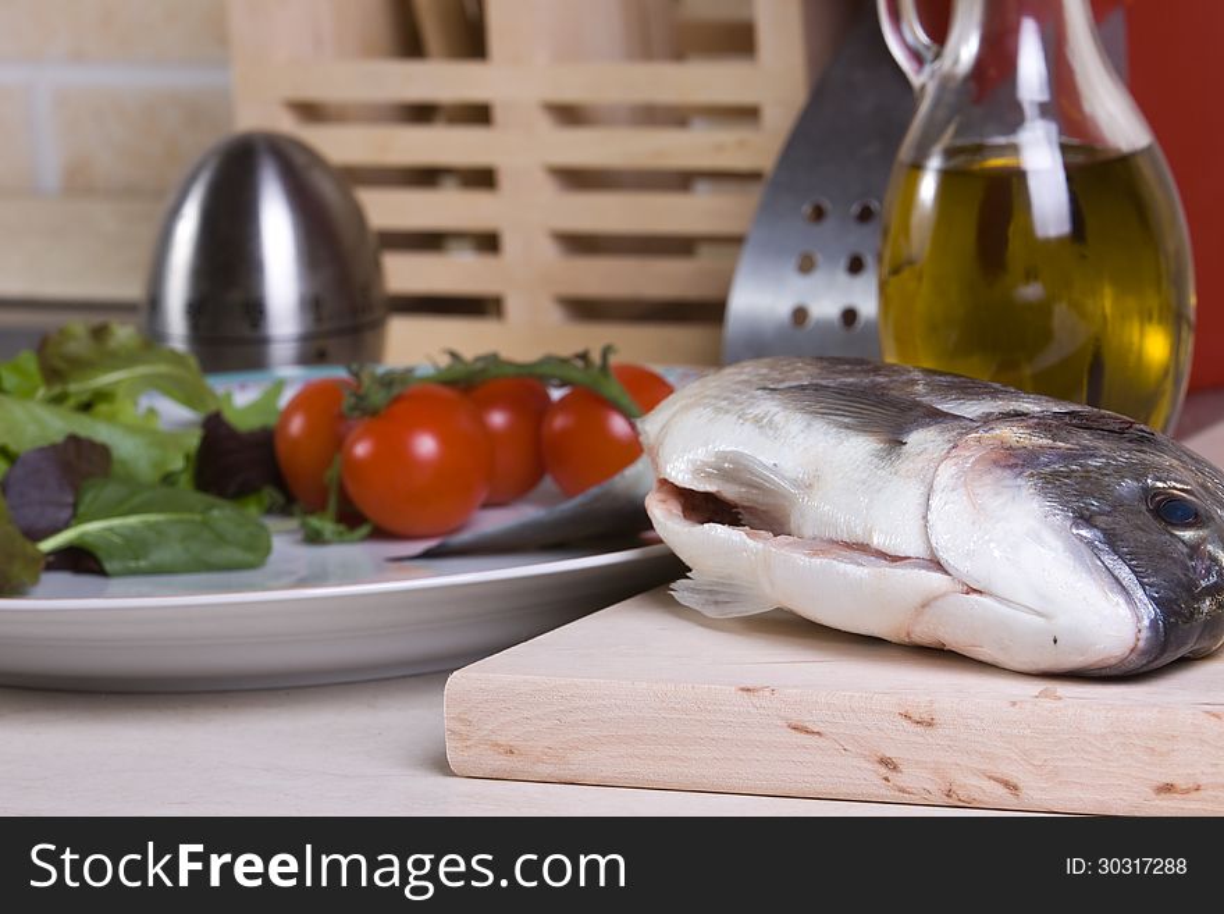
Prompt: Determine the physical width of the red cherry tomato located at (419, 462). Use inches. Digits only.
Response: 1.2

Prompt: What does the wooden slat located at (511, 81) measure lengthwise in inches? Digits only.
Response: 6.8

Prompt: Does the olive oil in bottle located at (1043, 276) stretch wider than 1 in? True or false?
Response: True.

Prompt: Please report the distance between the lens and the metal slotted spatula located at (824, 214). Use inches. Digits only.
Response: 31.3

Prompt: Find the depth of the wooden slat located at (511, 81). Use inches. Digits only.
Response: 34.4

